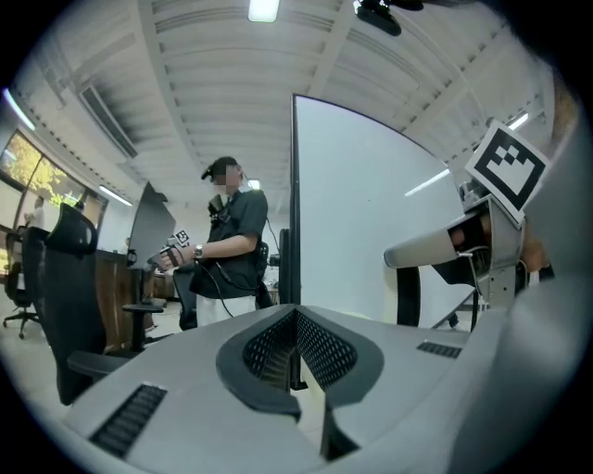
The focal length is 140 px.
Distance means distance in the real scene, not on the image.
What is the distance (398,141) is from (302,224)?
0.76 m

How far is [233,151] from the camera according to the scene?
2.45m

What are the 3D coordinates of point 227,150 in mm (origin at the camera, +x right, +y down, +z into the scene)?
(-1391, -1733, 2411)

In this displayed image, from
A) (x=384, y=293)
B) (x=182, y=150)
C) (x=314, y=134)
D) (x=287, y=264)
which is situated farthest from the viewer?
(x=182, y=150)

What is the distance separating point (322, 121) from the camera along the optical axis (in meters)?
0.42

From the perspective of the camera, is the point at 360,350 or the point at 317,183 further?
the point at 317,183

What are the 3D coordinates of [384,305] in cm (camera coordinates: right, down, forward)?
(21.2, 16.8, 28.5)

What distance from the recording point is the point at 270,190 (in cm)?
362.3

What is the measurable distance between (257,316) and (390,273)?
1.158 feet

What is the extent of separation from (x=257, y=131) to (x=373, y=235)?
2.67 meters

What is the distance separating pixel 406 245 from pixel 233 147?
3.15m

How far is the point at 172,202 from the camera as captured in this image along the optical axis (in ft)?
11.39

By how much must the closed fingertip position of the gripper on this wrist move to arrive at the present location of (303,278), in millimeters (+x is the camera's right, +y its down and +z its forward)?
(6, 28, 149)

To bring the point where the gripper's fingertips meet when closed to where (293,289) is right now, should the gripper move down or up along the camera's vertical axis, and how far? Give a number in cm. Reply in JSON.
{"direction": "down", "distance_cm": 4.4}

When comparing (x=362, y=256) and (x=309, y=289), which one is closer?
(x=309, y=289)

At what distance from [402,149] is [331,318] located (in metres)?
0.84

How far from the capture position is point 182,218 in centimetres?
345.6

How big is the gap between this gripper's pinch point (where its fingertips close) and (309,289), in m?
0.16

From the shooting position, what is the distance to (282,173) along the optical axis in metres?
3.22

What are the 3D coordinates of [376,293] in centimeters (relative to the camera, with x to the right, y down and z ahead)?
(18.9, 13.8, 28.9)

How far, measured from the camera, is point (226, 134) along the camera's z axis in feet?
6.71

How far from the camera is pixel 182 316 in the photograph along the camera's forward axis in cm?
119.3

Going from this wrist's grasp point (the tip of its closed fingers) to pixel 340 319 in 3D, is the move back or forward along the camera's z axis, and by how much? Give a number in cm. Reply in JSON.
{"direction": "back", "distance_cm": 3.0}

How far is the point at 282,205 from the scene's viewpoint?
12.380 feet

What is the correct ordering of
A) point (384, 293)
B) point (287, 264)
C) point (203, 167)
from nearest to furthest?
point (287, 264)
point (384, 293)
point (203, 167)

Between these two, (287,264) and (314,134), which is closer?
(287,264)

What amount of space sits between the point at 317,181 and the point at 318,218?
97 millimetres
